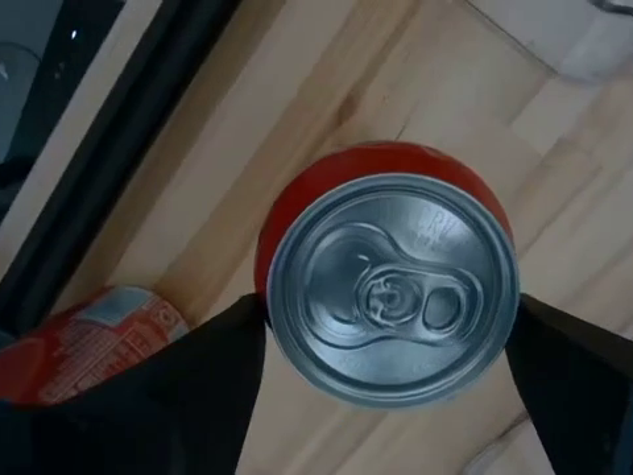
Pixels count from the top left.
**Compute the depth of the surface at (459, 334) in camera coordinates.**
92 millimeters

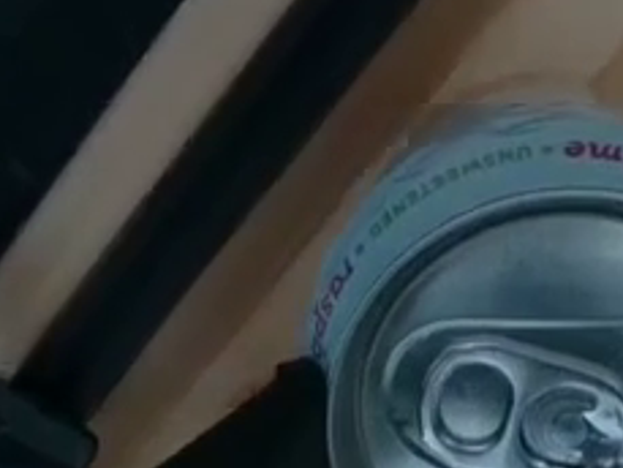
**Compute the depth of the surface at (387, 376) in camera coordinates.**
93 millimeters

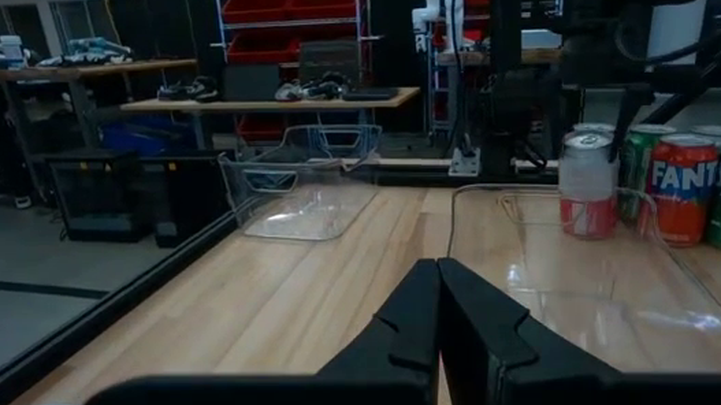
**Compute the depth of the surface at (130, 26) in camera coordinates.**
4132 millimeters

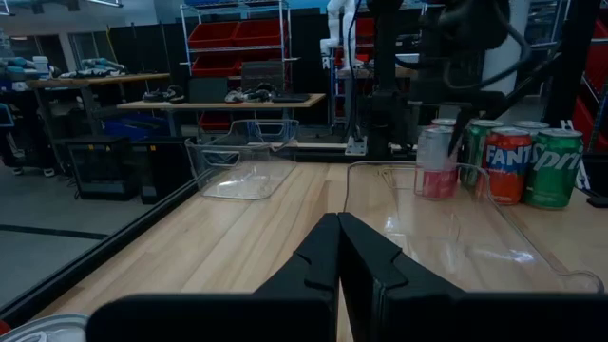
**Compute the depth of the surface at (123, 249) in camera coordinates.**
439 millimeters

